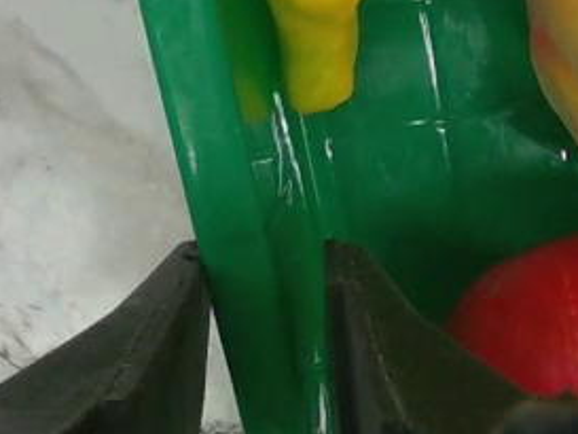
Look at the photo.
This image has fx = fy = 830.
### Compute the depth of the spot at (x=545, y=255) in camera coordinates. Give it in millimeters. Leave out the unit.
154

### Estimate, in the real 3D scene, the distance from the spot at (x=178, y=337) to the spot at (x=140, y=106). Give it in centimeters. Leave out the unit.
9.4

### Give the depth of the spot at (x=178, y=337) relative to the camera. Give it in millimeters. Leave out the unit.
110

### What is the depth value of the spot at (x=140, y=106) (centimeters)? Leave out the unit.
19.2

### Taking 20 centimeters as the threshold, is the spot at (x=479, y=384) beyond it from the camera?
nope

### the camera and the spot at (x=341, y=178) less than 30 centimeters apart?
yep

